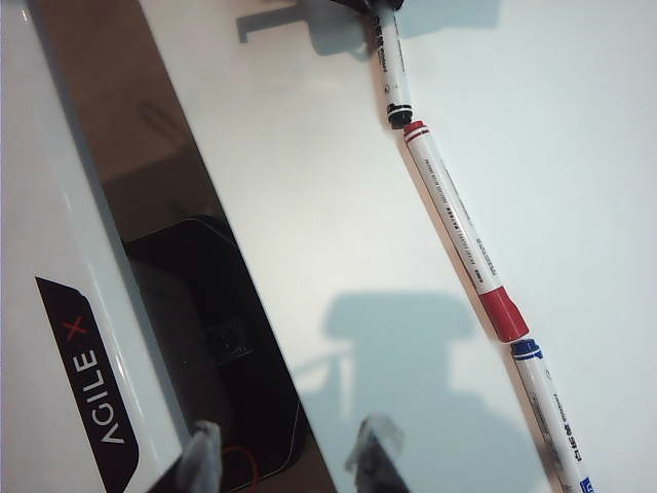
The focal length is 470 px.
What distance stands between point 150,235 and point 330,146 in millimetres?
761

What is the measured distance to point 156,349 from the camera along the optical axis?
0.314m

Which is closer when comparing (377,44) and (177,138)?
(377,44)

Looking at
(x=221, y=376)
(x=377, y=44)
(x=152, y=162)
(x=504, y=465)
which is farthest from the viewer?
(x=152, y=162)

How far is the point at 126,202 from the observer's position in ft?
3.812

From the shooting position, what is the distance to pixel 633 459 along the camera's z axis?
0.278 meters

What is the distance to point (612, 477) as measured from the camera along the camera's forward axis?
0.909ft

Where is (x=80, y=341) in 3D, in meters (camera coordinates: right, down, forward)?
(-0.158, 0.060, 0.292)

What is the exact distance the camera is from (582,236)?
294 millimetres

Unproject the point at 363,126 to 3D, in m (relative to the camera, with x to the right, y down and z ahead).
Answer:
(0.019, -0.077, 0.306)

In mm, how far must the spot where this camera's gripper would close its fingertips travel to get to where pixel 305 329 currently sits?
197

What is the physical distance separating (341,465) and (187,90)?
0.259 metres

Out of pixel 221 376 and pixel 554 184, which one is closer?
pixel 554 184

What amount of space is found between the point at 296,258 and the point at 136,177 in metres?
1.005

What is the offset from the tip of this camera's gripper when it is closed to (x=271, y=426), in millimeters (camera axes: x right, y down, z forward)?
(-113, 316, 815)

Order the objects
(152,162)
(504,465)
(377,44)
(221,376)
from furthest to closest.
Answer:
(152,162) > (221,376) > (377,44) > (504,465)

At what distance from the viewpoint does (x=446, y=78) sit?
308 millimetres

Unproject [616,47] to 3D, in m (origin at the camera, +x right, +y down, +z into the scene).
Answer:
(0.185, -0.130, 0.307)

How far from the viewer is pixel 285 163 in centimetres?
30.5

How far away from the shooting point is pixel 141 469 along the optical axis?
0.281 m

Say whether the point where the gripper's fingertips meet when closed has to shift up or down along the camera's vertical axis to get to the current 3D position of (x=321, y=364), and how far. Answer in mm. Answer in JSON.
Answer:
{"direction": "down", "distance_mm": 37}

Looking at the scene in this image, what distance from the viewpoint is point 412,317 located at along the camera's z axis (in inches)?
11.44

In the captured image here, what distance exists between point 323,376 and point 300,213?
0.104 metres

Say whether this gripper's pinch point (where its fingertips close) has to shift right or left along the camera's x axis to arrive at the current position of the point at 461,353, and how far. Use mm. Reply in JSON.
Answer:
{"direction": "right", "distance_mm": 87}

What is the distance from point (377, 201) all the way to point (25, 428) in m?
0.260

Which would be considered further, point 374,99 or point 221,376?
point 221,376

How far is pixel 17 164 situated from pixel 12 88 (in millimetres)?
54
